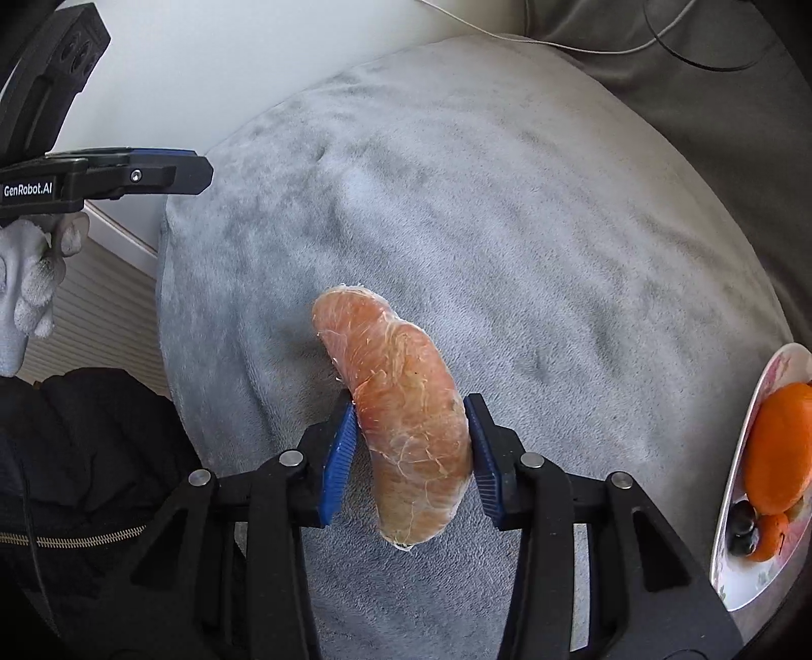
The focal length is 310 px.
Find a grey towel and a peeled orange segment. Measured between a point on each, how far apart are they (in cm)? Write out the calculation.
Grey towel: pixel (579, 278), depth ≈ 15.0 cm
Peeled orange segment: pixel (412, 422), depth ≈ 10.0 cm
Offset across the image ≈ 10.7 cm
Depth offset = 15.0 − 10.0 = 5.0 cm
Distance = √(offset across the image² + depth offset²) = √(10.7² + 5.0²) = 11.8 cm
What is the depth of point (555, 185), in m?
0.17
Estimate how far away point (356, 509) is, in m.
0.13
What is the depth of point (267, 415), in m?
0.15
